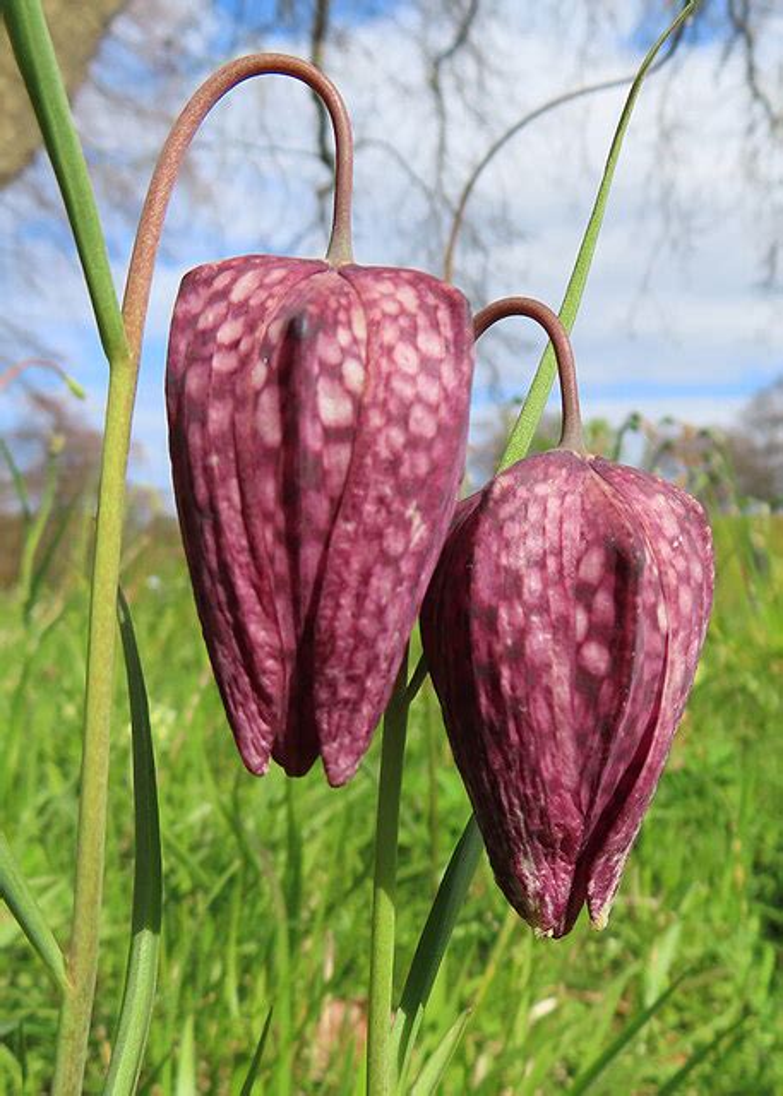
<question>How much does the smaller flower bell at [566, 658] measure along its longest side? Use m. Leave out the unit.</question>
<answer>0.048</answer>
<question>what depth is the green leaf at [143, 882] at
Use m. Leave out the unit.</question>
<answer>0.160</answer>
<question>Width across the drooping flower bell at [316, 480], please. Use m. Leave out the unit.</question>
<answer>0.021</answer>
